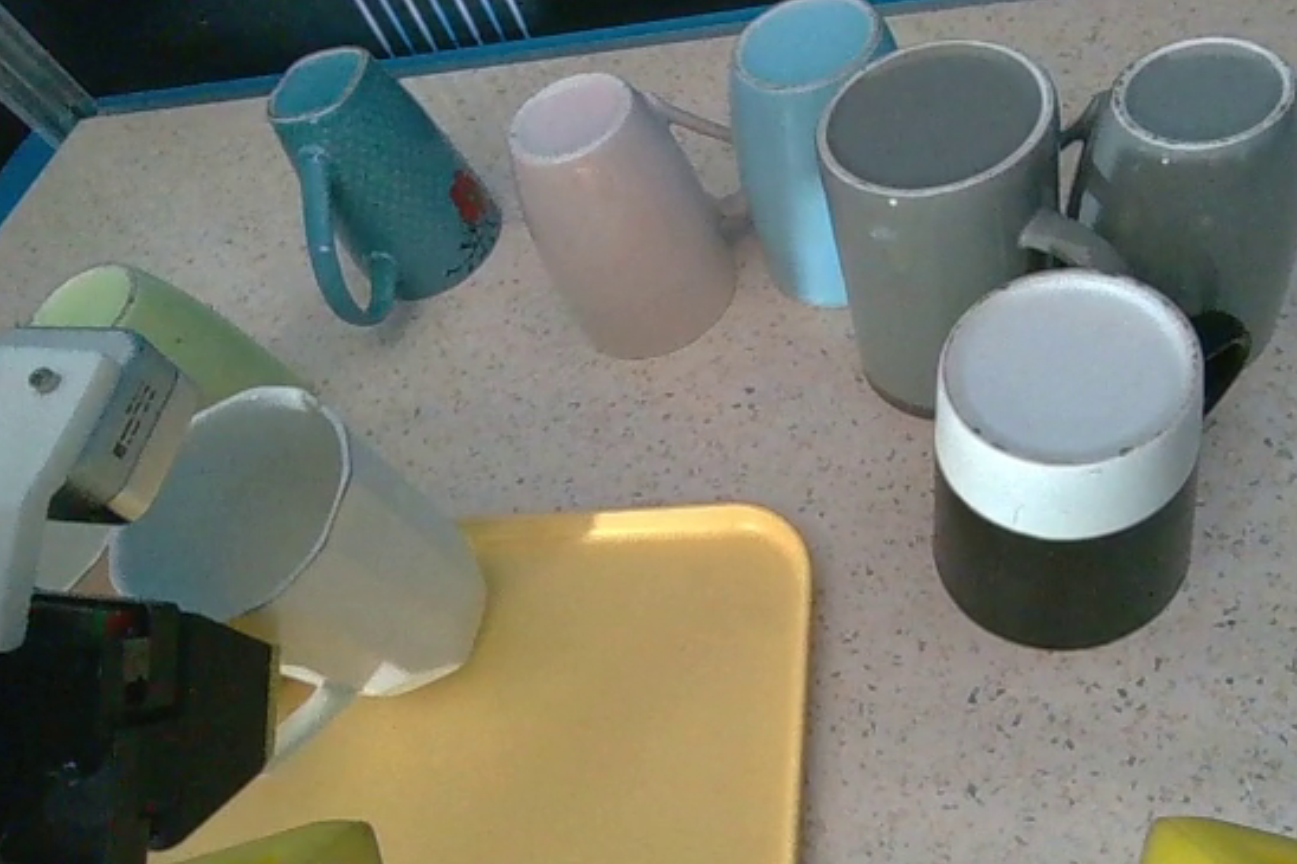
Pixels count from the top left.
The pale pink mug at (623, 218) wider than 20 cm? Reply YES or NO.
NO
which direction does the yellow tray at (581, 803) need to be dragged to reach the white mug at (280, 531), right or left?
left
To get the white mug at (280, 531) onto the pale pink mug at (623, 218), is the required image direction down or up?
up
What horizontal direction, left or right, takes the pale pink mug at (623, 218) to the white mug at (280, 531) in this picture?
left
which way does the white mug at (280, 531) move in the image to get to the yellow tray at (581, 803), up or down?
down
